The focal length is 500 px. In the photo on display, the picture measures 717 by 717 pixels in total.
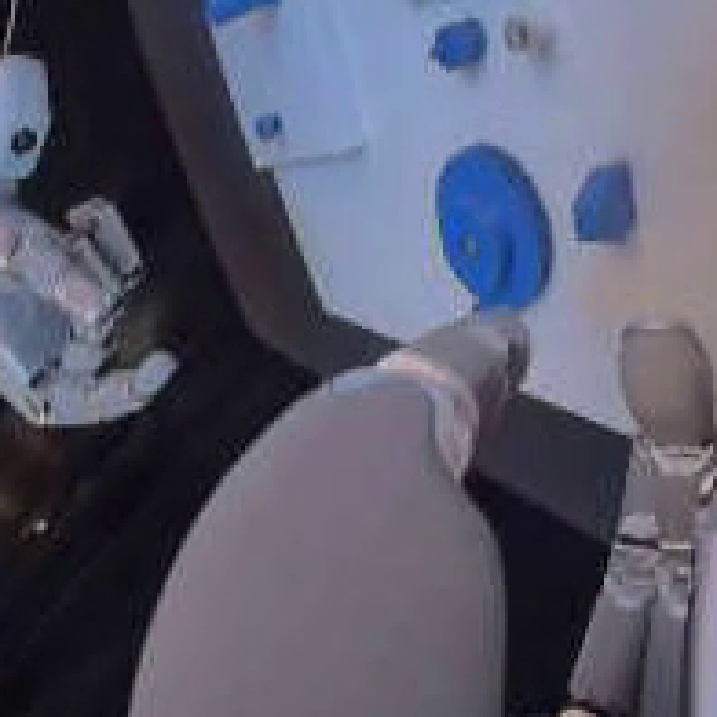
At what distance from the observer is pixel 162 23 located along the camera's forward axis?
0.471 metres

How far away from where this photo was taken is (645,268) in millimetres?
166

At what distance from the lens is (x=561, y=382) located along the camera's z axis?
0.240 meters

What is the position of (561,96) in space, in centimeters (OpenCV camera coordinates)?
(6.8, -7.9, 16.2)

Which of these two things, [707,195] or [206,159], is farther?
[206,159]

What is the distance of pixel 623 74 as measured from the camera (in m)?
0.137

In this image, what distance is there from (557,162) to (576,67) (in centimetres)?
3.4

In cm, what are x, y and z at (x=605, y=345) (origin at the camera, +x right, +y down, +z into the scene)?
(10.9, -0.7, 20.3)

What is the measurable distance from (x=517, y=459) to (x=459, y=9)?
0.226 meters

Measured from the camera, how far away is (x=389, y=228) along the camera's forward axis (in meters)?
0.296

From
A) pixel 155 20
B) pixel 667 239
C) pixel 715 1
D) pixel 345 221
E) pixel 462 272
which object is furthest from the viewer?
pixel 155 20

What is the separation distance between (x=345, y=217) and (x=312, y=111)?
6.5cm

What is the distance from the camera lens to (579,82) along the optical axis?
15.2 centimetres

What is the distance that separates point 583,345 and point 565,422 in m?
0.059

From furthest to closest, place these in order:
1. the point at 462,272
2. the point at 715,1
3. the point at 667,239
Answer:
the point at 462,272 → the point at 667,239 → the point at 715,1

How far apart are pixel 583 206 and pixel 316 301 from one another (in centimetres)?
32.9

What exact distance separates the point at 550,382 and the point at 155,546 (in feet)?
3.367

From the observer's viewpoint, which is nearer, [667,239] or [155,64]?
[667,239]

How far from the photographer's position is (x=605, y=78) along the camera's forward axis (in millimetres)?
144

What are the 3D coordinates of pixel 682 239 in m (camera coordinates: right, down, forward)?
(0.110, -0.038, 0.147)

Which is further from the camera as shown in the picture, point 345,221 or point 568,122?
point 345,221

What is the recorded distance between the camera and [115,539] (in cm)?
112.9

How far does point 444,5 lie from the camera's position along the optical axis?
0.185 m
